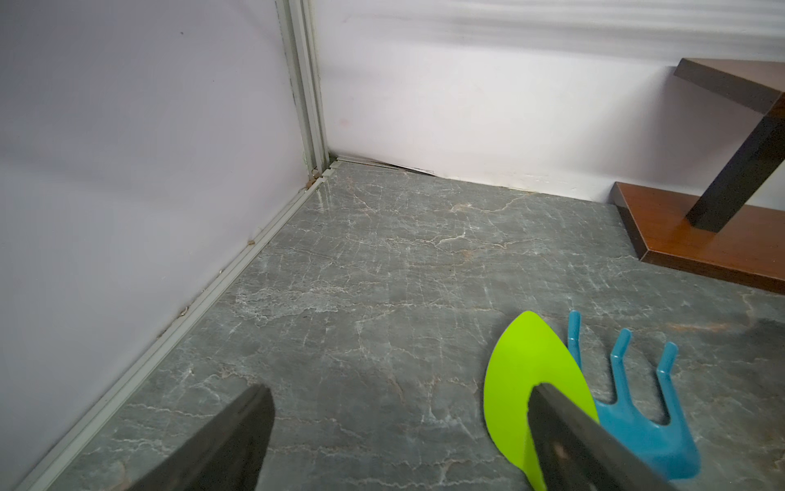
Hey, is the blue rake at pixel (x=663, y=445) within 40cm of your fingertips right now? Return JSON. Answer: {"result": true}
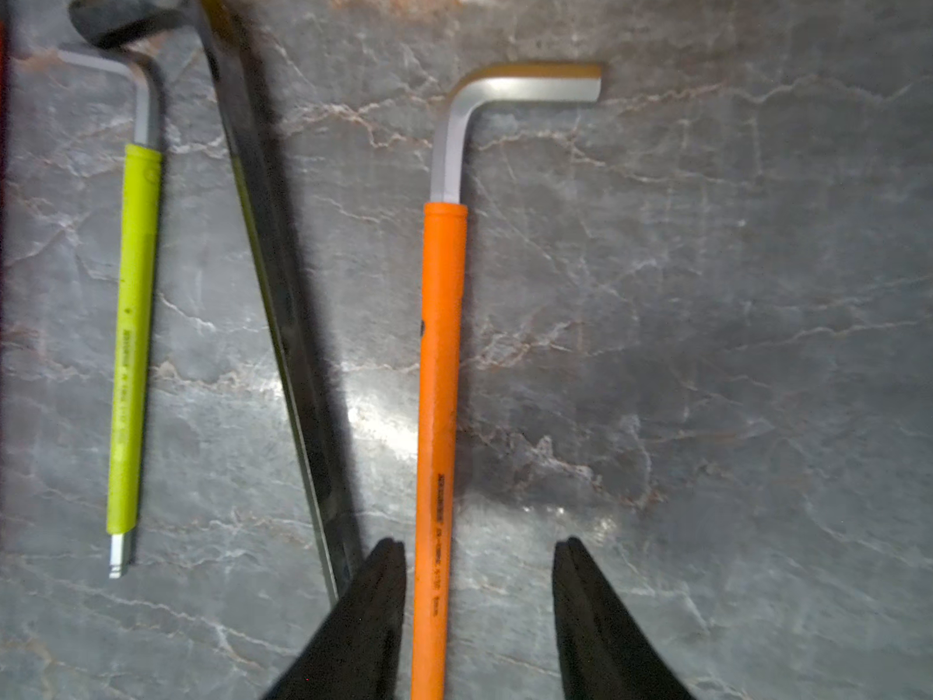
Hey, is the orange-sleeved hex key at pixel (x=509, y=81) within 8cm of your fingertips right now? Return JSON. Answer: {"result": false}
